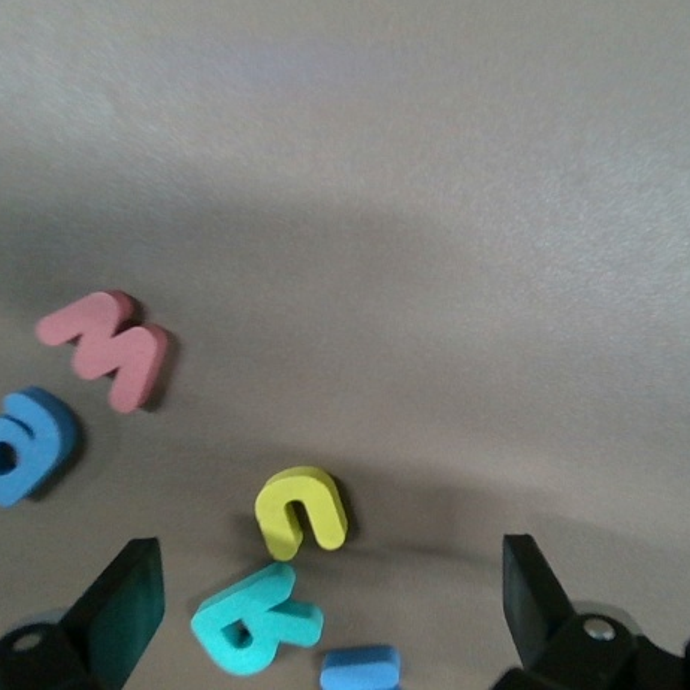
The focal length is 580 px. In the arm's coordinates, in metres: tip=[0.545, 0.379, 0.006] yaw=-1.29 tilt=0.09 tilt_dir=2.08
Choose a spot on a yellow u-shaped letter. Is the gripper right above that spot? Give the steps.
Yellow u-shaped letter: at (306, 484)
Going straight down, the gripper lands at: (334, 543)
Offset right in the picture ≈ -0.008 m
Offset up in the picture ≈ 0.017 m
Picture right, in the arm's axes = (cos(yaw), sin(yaw)) = (cos(-1.29), sin(-1.29)) = (0.277, -0.961)
Picture up, in the arm's axes = (-sin(yaw), cos(yaw)) = (0.961, 0.277)
Move = offset right × picture right + offset up × picture up = -0.008 × (0.277, -0.961) + 0.017 × (0.961, 0.277) = (0.014, 0.012) m
New position = tip + move = (0.545, 0.379) + (0.014, 0.012) = (0.559, 0.391) m
Distance to move = √(0.014² + 0.012²) = 0.018 m
Lined up (within 0.02 m)? 0.018 < 0.02, so yes
